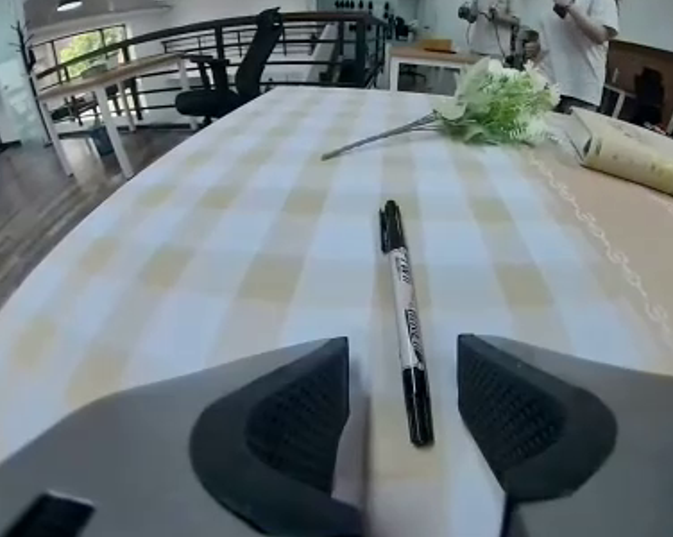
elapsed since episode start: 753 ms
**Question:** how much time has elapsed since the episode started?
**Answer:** 753 ms

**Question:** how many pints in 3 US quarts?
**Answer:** 6 US pints

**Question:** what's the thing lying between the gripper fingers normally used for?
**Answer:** It's a pen or marker, used for writing or drawing.

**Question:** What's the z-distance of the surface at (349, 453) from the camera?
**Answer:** 106 mm

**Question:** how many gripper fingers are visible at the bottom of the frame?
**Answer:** There are two gripper fingers.

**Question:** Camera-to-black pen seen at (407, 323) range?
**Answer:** 135 mm

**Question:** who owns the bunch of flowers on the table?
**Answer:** I can't tell who owns the flowers from a photo.

